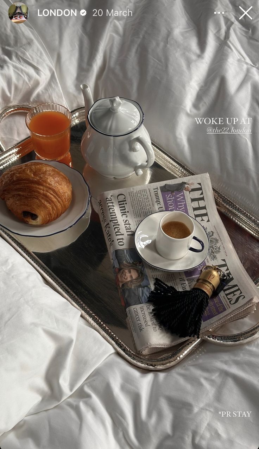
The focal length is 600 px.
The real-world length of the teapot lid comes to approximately 3.6 inches.
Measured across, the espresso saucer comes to 4.8 inches.
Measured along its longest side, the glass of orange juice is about 4.1 inches.
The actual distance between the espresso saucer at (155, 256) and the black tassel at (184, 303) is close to 3.9 inches.
